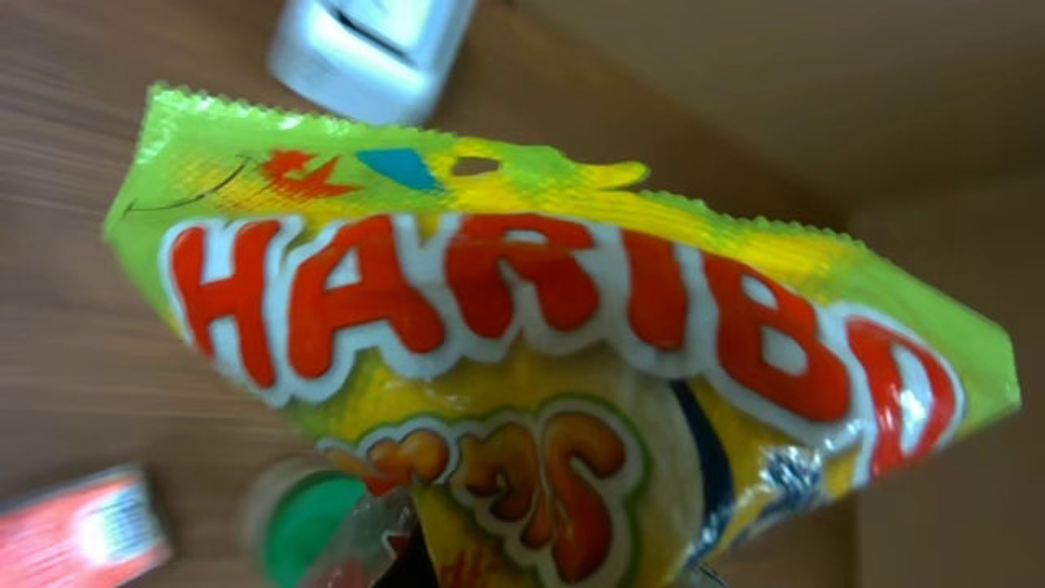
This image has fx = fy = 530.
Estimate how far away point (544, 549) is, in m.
0.06
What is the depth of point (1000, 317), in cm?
66.3
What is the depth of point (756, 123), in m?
0.63
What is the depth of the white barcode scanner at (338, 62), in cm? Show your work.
True size ≈ 12.1 cm
Endpoints: (270, 62), (451, 62)
Size in the image = 451 - 270 = 181 px
Distance from the camera = focal length * true size / size in the image = 530 * 12.1 / 181 = 35.4 cm
